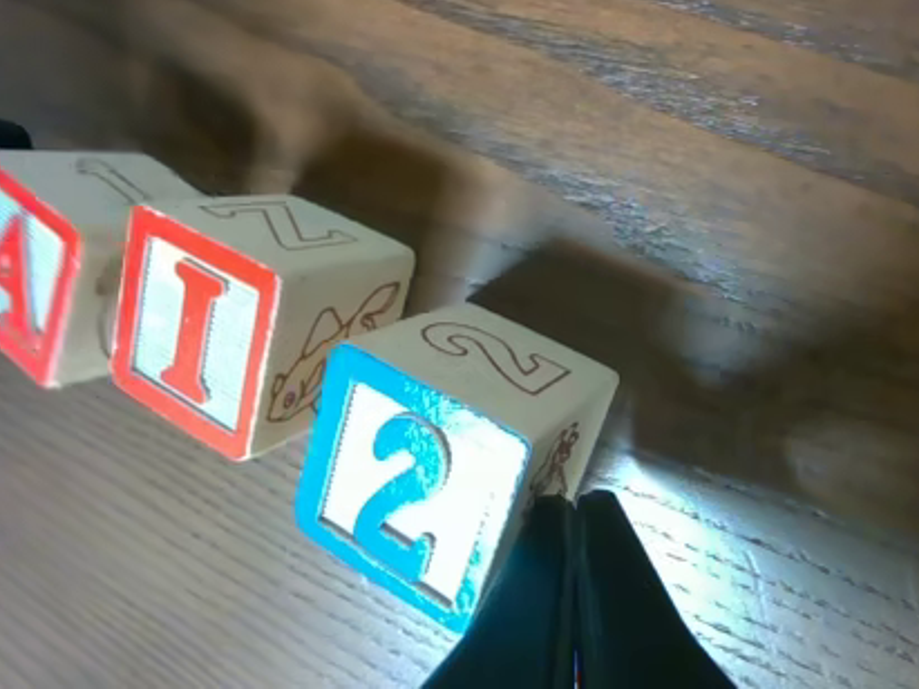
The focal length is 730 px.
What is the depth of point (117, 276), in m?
0.116
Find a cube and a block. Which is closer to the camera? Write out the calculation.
Cube: pixel (48, 200), depth ≈ 11.3 cm
Block: pixel (466, 406), depth ≈ 8.4 cm
Depths: 8.4 < 11.3
Closer: block
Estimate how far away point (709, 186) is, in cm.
9.9
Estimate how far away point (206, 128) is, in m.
0.136
